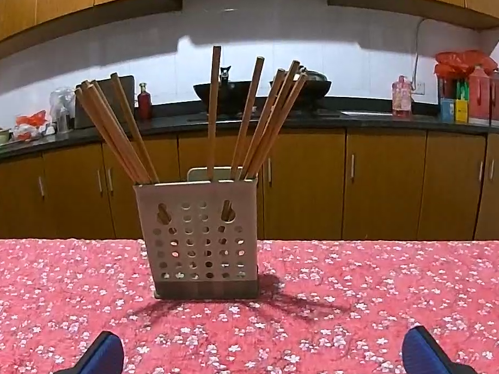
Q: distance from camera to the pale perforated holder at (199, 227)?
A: 35.6 cm.
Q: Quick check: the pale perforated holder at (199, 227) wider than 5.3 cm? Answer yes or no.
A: Yes.
